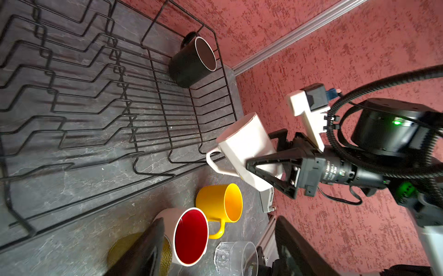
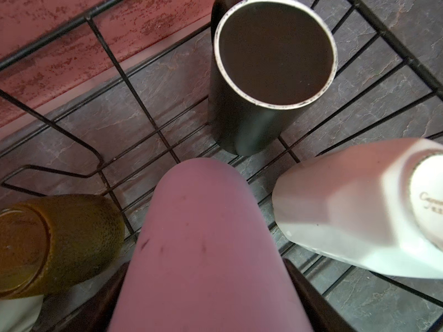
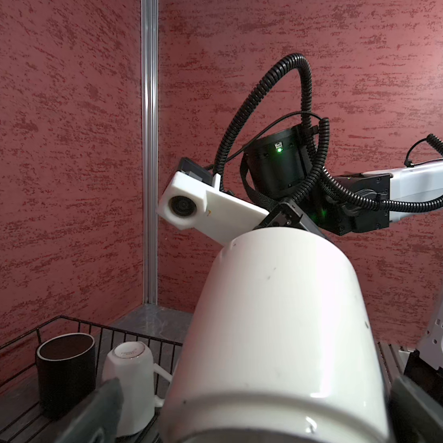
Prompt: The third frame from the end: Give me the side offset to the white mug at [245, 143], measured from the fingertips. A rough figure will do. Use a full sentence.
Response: The lateral shift required before the jaws line up with the white mug at [245, 143] is 4 centimeters to the right.

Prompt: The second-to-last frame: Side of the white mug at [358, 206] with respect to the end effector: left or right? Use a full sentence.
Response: The white mug at [358, 206] is positioned to the gripper's right.

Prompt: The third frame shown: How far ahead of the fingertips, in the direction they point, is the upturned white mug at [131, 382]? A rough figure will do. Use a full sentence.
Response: Along the tool axis, the upturned white mug at [131, 382] sits beyond the tool tip by 21 centimeters.

